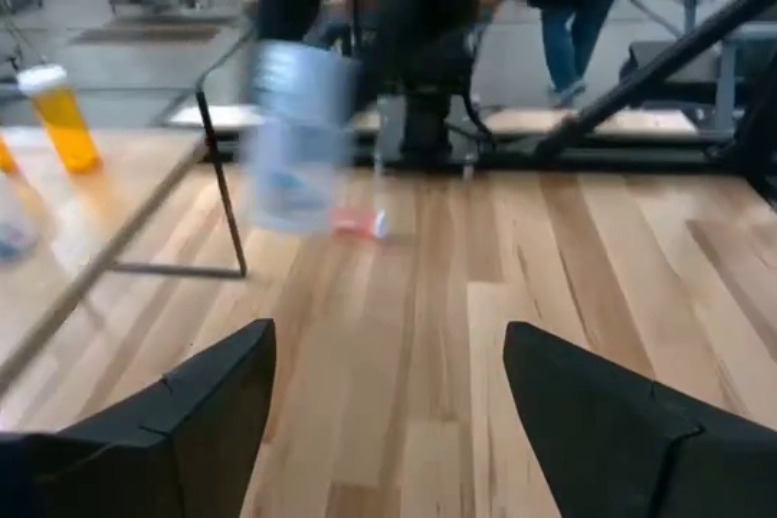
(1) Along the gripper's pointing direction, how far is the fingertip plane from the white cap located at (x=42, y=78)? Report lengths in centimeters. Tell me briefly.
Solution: Looks like 20.7 cm.
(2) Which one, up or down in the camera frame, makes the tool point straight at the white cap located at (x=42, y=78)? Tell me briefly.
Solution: Up, in the image.
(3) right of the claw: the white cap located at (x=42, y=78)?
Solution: nope
